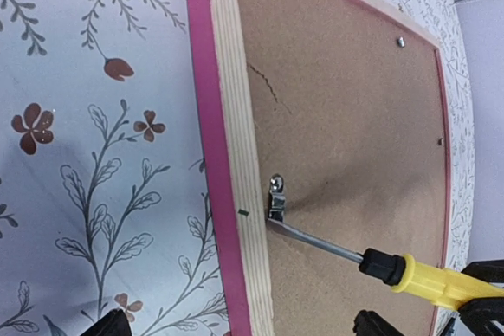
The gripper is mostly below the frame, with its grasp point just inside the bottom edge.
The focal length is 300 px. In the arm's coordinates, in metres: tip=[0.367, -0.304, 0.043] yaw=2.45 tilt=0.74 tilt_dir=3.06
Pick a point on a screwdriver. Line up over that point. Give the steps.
Screwdriver: pixel (448, 288)
Going straight down, the gripper lands at: (188, 292)
Gap right in the picture ≈ 0.085 m
Gap up in the picture ≈ 0.001 m
Picture right, in the arm's axes = (cos(yaw), sin(yaw)) = (cos(2.45), sin(2.45)) = (-0.770, 0.638)
Picture up, in the arm's axes = (-sin(yaw), cos(yaw)) = (-0.638, -0.770)
Move = gap right · picture right + gap up · picture up = 0.085 · (-0.770, 0.638) + 0.001 · (-0.638, -0.770) = (-0.066, 0.053) m
New position = tip + move = (0.367, -0.304) + (-0.066, 0.053) = (0.301, -0.251) m
Length of the move = √((-0.066)² + 0.053²) = 0.085 m
Already lined up (within 0.02 m)? 0.085 ≥ 0.02, so no
